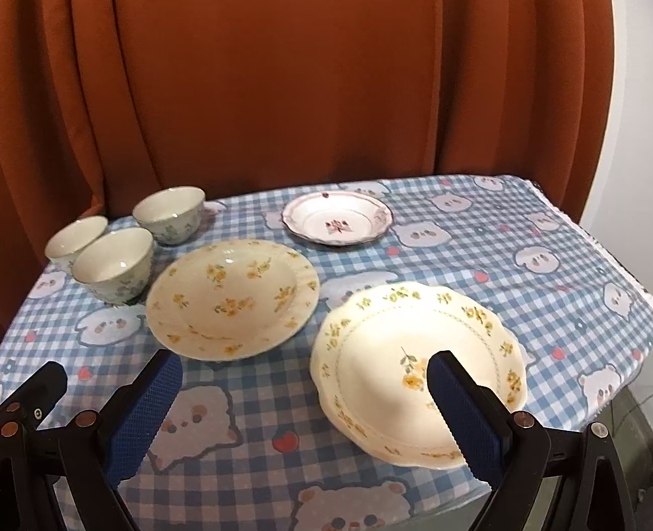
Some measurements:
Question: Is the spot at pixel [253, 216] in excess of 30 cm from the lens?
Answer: yes

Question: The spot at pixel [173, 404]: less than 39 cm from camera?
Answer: yes

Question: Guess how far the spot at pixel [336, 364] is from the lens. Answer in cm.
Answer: about 27.8 cm

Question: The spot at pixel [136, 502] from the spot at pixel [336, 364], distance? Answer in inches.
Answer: about 8.9 in

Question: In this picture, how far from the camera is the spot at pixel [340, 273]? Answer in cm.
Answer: about 41.6 cm

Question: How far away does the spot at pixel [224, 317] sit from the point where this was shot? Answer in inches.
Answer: about 13.3 in

